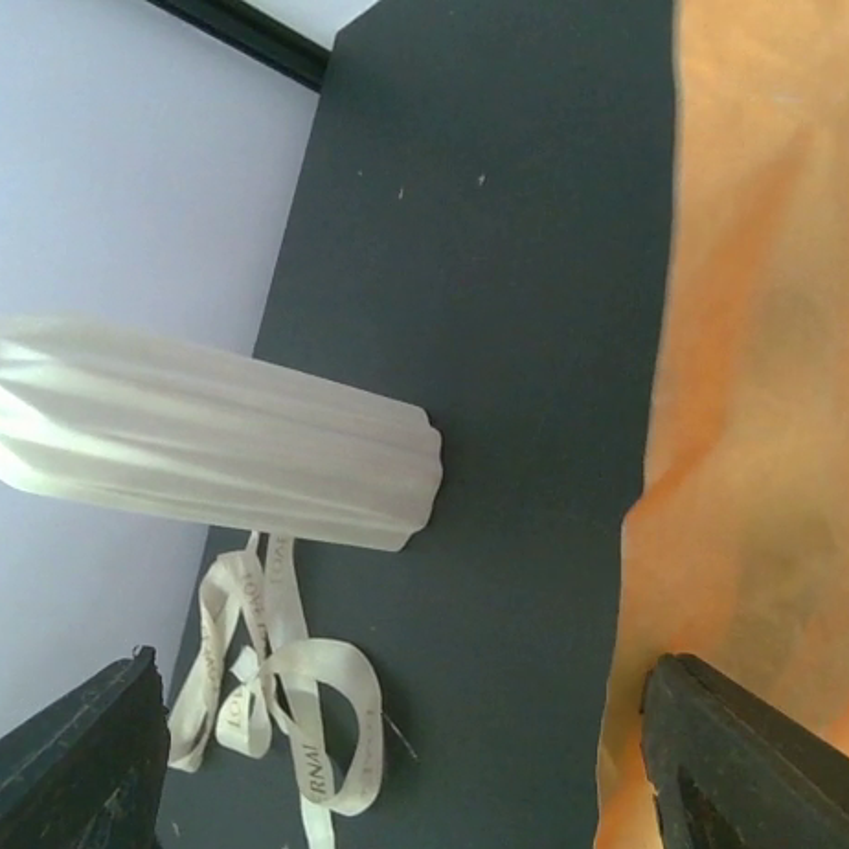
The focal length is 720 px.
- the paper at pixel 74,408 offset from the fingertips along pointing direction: 17.9 cm
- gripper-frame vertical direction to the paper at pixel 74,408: down
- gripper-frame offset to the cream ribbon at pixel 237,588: 11.2 cm left; 24.2 cm down; 33.7 cm forward
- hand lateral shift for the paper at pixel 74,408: 12.5 cm left
